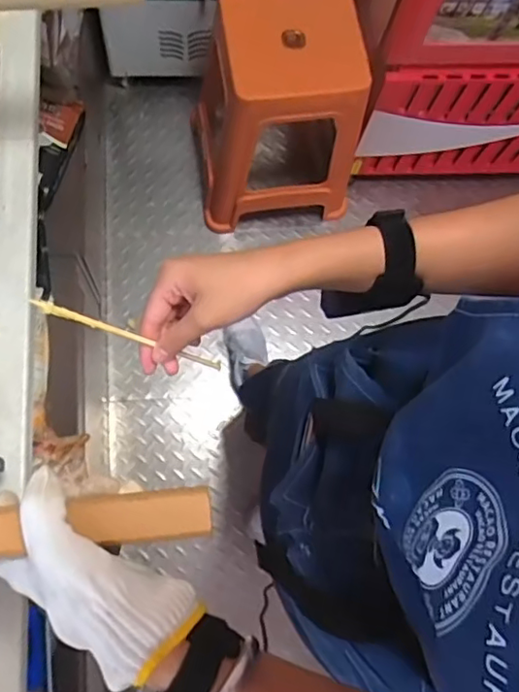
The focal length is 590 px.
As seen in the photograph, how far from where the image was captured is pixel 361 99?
3.866 ft

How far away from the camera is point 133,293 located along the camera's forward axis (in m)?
1.456

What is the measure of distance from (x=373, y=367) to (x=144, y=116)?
1.307 m

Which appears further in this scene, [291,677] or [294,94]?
[294,94]

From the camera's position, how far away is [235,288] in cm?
41.5

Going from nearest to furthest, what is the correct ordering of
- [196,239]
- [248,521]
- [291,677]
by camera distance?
[291,677] → [248,521] → [196,239]

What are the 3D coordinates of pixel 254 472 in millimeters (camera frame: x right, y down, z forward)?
(-21, 293, 1386)

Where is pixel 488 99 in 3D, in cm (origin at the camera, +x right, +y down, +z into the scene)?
(47.6, -52.5, 128.7)

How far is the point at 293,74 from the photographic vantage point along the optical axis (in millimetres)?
1129

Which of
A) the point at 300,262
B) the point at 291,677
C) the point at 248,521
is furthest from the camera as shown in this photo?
the point at 248,521

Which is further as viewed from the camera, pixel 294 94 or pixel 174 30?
pixel 174 30

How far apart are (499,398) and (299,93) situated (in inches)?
38.69

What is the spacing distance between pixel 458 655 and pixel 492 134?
1.351 metres

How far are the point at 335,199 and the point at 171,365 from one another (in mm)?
1127

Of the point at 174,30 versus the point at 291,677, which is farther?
the point at 174,30

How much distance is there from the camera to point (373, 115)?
4.267 ft

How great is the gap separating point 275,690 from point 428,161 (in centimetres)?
139.1

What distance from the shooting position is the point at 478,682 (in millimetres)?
259

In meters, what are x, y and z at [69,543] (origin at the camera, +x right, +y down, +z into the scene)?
(-0.113, 0.114, 0.337)

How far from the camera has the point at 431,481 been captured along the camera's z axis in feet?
1.108

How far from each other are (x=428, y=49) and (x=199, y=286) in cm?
98.9

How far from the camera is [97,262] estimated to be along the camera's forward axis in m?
1.411

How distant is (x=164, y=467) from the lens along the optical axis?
1373 millimetres
